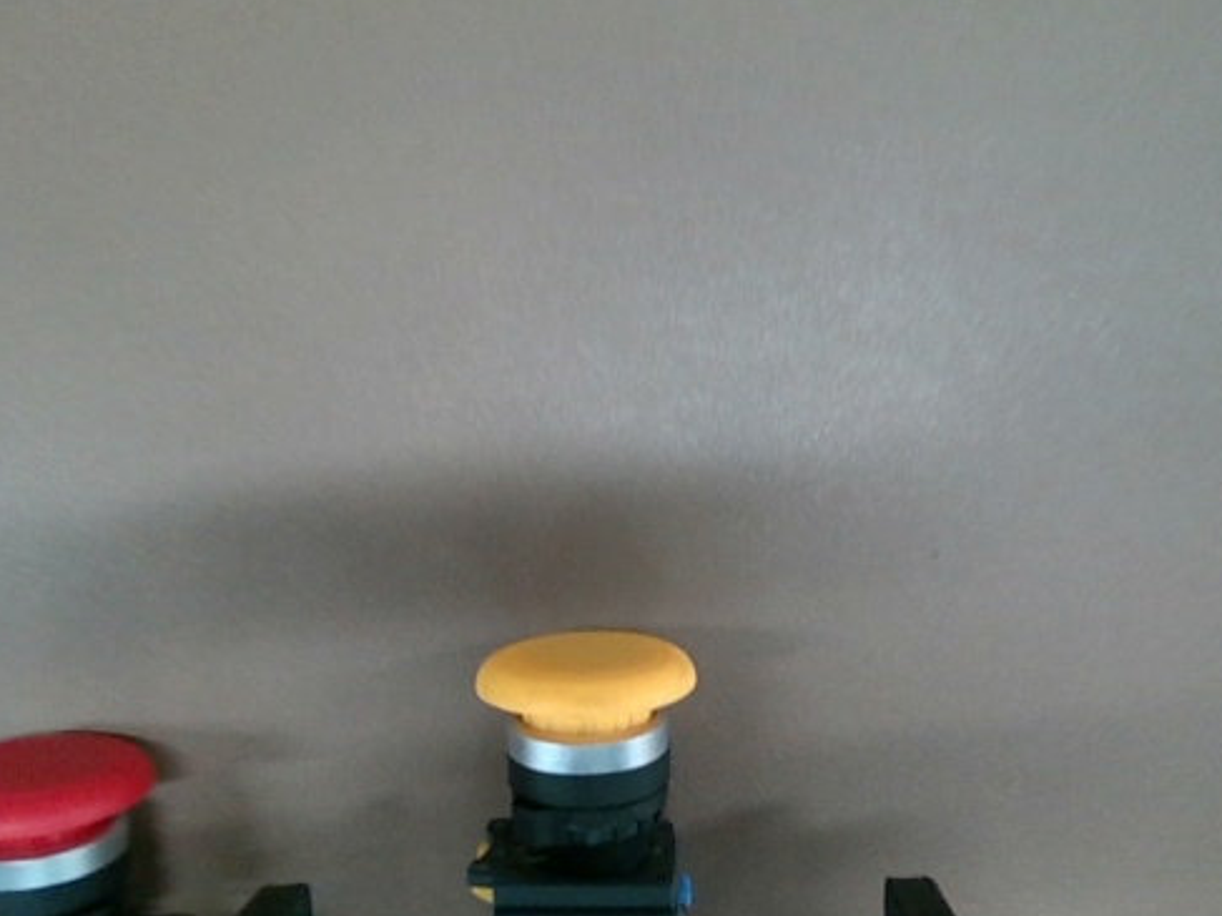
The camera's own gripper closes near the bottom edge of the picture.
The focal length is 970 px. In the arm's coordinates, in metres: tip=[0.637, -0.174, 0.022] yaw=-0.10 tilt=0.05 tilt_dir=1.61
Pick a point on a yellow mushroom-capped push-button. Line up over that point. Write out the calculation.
Yellow mushroom-capped push-button: at (580, 859)
Going straight down, the gripper lands at: (603, 874)
Error right in the picture: about -0.004 m
Error up in the picture: about 0.003 m
Picture right, in the arm's axes = (cos(yaw), sin(yaw)) = (cos(-0.10), sin(-0.10)) = (0.995, -0.100)
Picture up, in the arm's axes = (-sin(yaw), cos(yaw)) = (0.100, 0.995)
Move = error right * picture right + error up * picture up = -0.004 * (0.995, -0.100) + 0.003 * (0.100, 0.995) = (-0.004, 0.003) m
Target = tip + move = (0.637, -0.174) + (-0.004, 0.003) = (0.633, -0.171) m
Length of the move = sqrt((-0.004)^2 + 0.003^2) = 0.005 m
Lined up already (within 0.02 m)? 0.005 < 0.02, so yes
